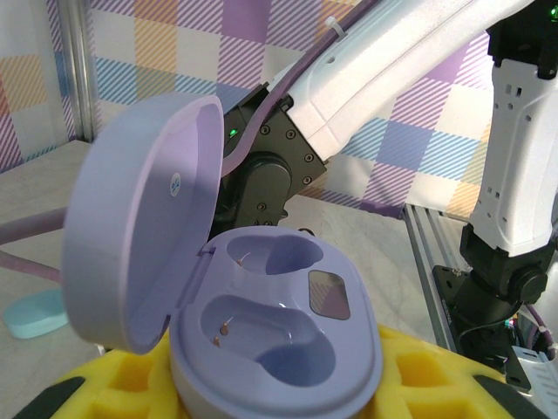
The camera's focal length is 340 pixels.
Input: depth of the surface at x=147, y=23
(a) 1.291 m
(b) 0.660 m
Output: b
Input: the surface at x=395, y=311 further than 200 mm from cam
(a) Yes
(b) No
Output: a
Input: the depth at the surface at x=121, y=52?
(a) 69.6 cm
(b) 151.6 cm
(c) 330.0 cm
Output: a
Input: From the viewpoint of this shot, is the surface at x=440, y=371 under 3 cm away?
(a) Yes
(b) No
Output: b
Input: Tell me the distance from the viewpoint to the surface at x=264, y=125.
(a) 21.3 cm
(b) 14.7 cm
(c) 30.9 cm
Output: a
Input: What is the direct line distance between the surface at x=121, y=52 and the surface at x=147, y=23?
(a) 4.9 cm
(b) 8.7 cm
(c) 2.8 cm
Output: b
